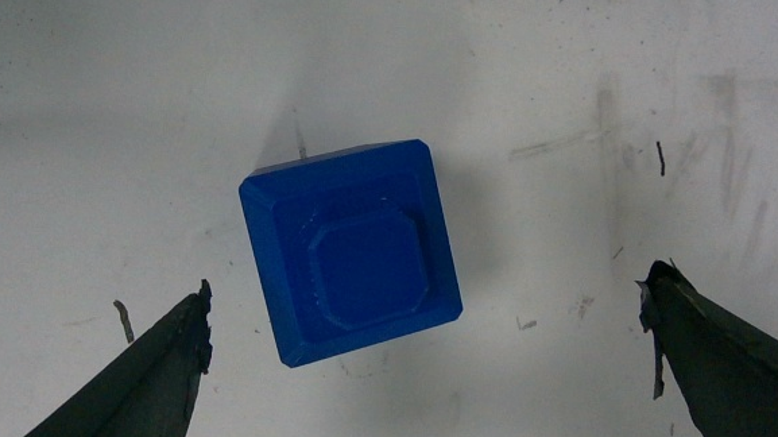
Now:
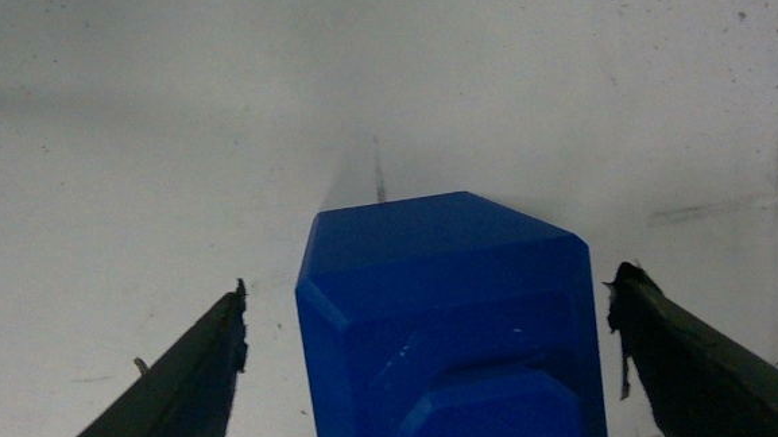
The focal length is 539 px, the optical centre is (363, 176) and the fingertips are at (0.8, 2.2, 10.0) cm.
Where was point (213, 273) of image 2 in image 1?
[173, 225]
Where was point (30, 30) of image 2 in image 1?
[5, 41]
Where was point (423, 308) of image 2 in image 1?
[321, 189]
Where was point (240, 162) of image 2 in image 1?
[189, 136]
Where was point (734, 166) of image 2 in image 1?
[567, 111]
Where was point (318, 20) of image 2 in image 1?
[241, 21]
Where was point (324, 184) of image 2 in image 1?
[257, 147]
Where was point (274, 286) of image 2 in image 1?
[224, 232]
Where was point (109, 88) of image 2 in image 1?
[76, 85]
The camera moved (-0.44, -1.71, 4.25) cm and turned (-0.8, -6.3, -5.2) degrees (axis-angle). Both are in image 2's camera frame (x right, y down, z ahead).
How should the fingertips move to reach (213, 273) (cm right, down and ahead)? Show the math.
In image 1: (173, 225)
Lens distortion: small
Without the rotation = (173, 225) rotated by (0.8, 6.3, 5.2) degrees = (234, 202)
Parallax in y = 202 - 273 = -71 px
Pixels from centre = 202 - 176 = 26 px
Depth = (focal length × move down - pixels from centre × move ahead) / parallax = (539 × (-1.71) - 26 × 4.25) / (-71) = (-921.69 - 110.5) / (-71) = -1032.19 / (-71) = 14.5 cm
Right of the camera = (x - centre x) × depth / focal length = (213 - 363) × 14.5 / 539 = -4.0 cm
Down from the camera = (y - centre y) × depth / focal length = (273 - 176) × 14.5 / 539 = 2.6 cm
Offset = (right, down, depth) - fingertips = (-4.0, 2.6, 14.5) - (0.8, 2.2, 10.0) = (-4.8, 0.4, 4.5) cm
Between the fingers? no
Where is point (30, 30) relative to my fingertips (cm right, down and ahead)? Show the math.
In image 1: (5, 41)
Lens distortion: small
Without the rotation = (5, 41) rotated by (0.8, 6.3, 5.2) degrees = (97, 14)
Parallax in x = 97 - 30 = 67 px
Pixels from centre = 97 - 363 = -266 px
Depth = (focal length × move right - pixels from centre × move ahead) / parallax = (539 × (-0.44) - (-266) × 4.25) / 67 = (-237.16 - (-1130.5)) / 67 = 893.34 / 67 = 13.3 cm
Right of the camera = (x - centre x) × depth / focal length = (30 - 363) × 13.3 / 539 = -8.2 cm
Down from the camera = (y - centre y) × depth / focal length = (30 - 176) × 13.3 / 539 = -3.6 cm
Offset = (right, down, depth) - fingertips = (-8.2, -3.6, 13.3) - (0.8, 2.2, 10.0) = (-9.0, -5.8, 3.3) cm
Between the fingers? no
